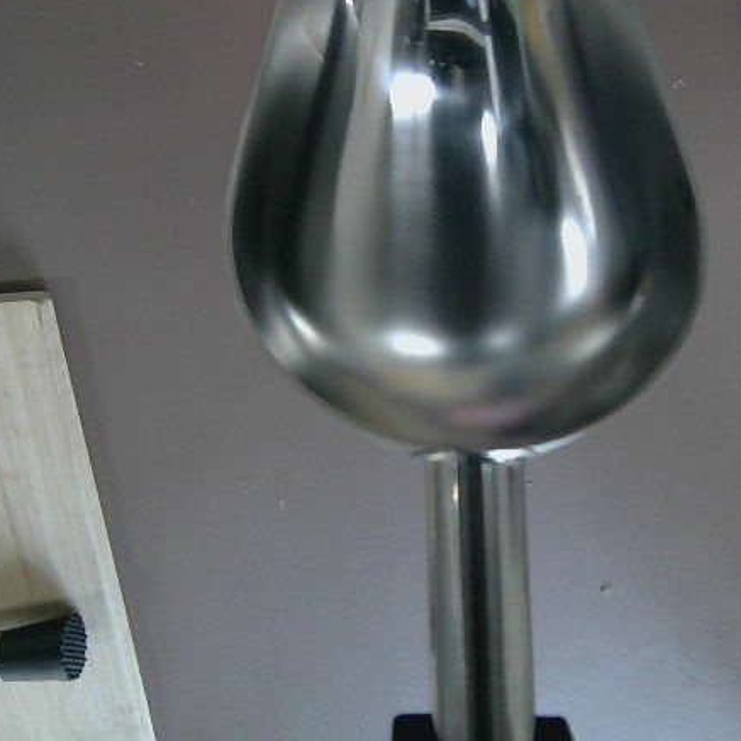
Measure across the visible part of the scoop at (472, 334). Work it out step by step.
True size ≈ 7.1 cm
Edges: (260, 334), (680, 334)
Apparent size = 680 - 260 = 420 px
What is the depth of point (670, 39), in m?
0.360
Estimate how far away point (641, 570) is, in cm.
45.5
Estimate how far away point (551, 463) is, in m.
0.426
